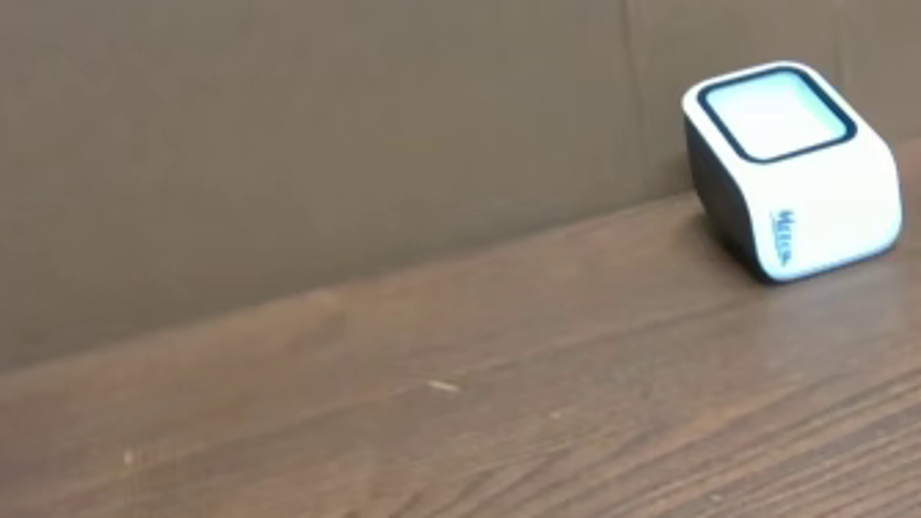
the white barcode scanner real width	10.6cm
